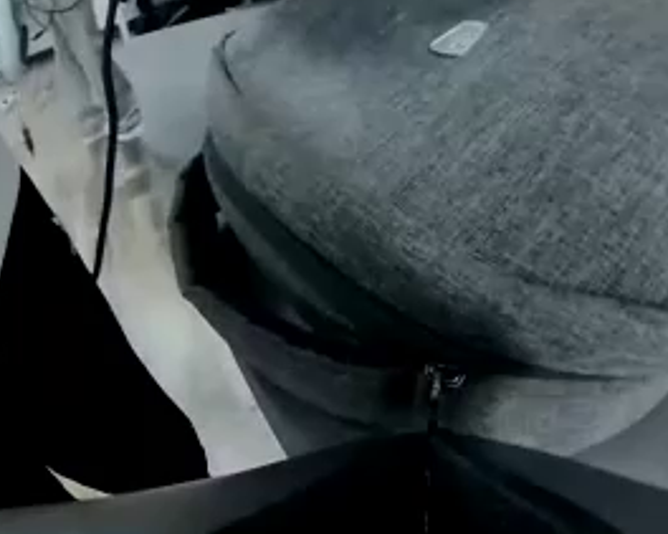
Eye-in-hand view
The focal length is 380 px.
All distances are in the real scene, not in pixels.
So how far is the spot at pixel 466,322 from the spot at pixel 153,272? I'd say 1366 millimetres.
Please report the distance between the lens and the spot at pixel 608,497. I'd say 54 millimetres.
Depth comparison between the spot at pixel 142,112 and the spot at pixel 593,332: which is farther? The spot at pixel 142,112.
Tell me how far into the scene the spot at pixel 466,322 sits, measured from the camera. It's 96 millimetres away.
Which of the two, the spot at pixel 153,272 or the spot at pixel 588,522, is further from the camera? The spot at pixel 153,272 sits farther back.
